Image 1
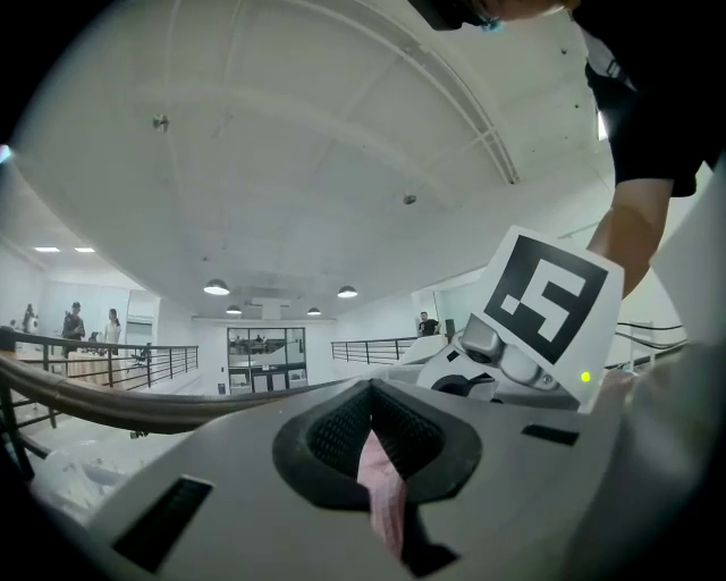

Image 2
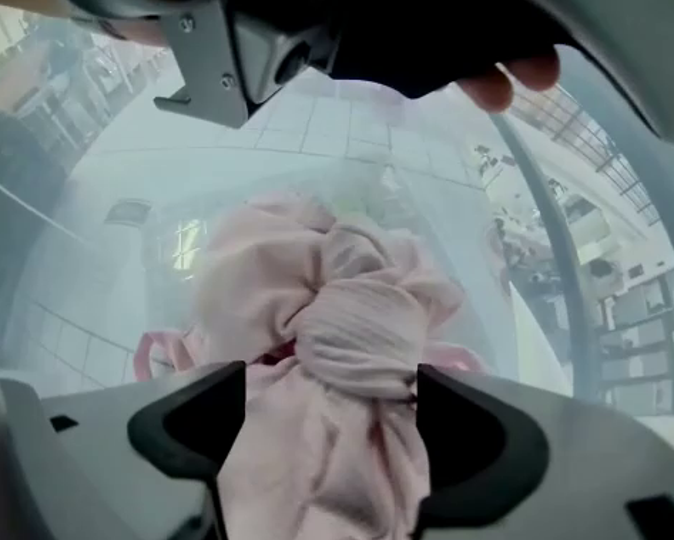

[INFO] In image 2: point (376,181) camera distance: 0.28 meters
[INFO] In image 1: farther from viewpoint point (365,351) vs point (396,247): Point (365,351)
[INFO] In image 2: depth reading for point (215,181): 0.25 meters
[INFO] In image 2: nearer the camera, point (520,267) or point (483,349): Point (483,349)
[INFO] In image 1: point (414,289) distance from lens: 4.18 meters
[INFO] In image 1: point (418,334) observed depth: 4.35 meters
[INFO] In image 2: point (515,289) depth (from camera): 0.25 meters
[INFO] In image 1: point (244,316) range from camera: 5.76 meters
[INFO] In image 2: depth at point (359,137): 0.31 meters
